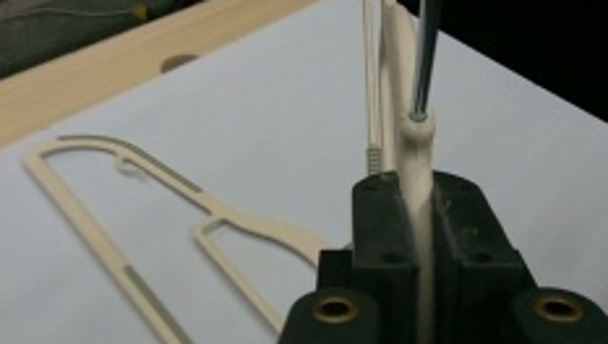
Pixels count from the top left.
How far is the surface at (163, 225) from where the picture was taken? approx. 41.0 cm
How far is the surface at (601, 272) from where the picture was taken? approx. 41.7 cm
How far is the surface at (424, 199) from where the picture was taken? approx. 10.4 cm
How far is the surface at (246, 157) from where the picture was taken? approx. 46.4 cm
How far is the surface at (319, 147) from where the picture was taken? approx. 48.1 cm
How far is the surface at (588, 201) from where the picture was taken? approx. 46.8 cm
